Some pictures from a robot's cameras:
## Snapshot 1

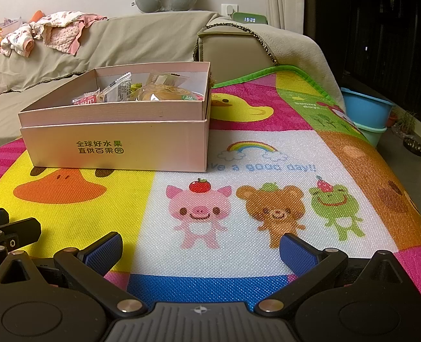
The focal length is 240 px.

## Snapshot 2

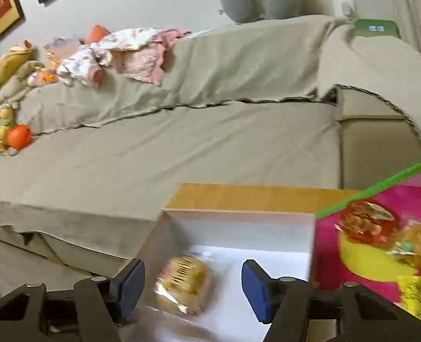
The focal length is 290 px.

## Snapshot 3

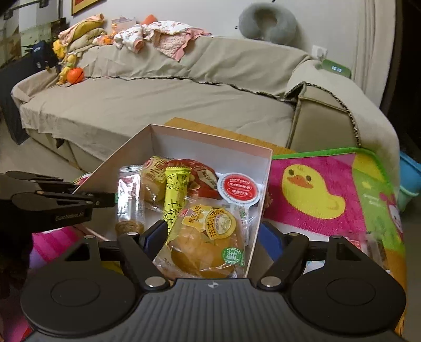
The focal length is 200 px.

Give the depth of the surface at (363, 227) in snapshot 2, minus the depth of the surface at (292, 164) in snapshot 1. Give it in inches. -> 4.1 inches
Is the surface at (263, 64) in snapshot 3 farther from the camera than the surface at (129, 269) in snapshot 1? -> Yes
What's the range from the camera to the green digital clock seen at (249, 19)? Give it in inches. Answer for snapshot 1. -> 34.8 inches
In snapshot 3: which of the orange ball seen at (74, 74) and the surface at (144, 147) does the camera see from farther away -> The orange ball seen at (74, 74)
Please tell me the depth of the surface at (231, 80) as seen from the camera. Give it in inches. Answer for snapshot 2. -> 41.1 inches
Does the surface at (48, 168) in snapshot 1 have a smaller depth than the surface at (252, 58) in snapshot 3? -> Yes
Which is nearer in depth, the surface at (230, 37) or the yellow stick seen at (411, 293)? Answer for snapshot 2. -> The yellow stick seen at (411, 293)
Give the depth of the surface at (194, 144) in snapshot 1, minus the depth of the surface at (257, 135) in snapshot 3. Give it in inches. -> -14.2 inches
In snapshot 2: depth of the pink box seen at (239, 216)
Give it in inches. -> 13.7 inches
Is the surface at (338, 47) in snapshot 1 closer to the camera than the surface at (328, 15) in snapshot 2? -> Yes
